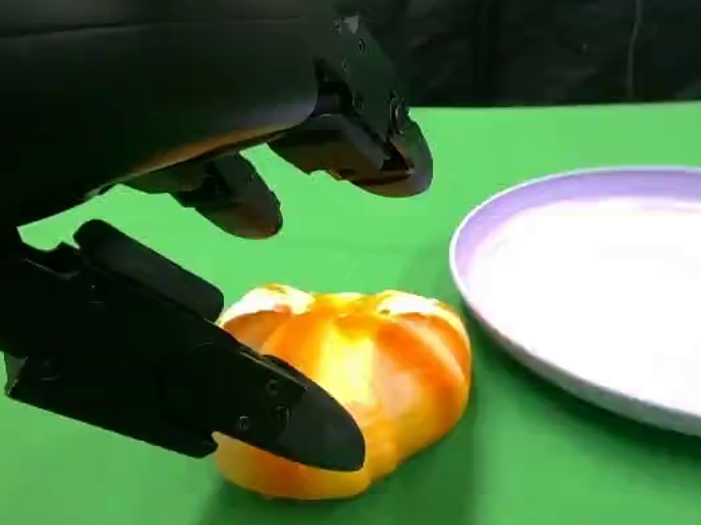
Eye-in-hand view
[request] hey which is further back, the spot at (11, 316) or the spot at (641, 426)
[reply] the spot at (641, 426)
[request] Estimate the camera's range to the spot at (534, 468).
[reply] 17.7 cm
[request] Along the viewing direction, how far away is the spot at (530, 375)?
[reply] 21.4 cm
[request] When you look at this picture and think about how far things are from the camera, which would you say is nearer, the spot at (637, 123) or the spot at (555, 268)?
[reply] the spot at (555, 268)
